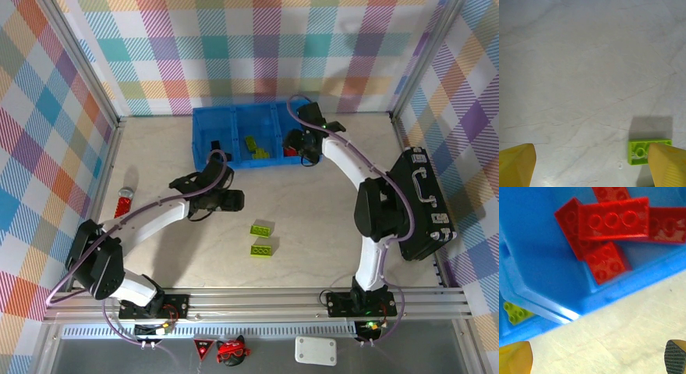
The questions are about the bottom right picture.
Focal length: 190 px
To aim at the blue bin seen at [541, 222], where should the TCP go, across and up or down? left: 0.055 metres, then up: 0.042 metres
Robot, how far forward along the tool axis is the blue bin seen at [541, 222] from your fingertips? ~0.120 metres
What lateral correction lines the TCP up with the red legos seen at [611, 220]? right: 0.013 metres
